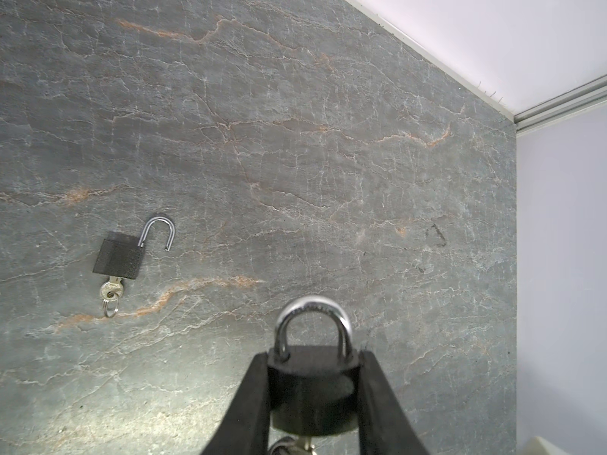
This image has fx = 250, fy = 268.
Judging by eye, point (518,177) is fifty-five centimetres from the camera.
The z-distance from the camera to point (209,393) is twenty-six centimetres.
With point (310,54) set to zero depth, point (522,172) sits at twenty centimetres.
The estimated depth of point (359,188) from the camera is thirty-six centimetres.
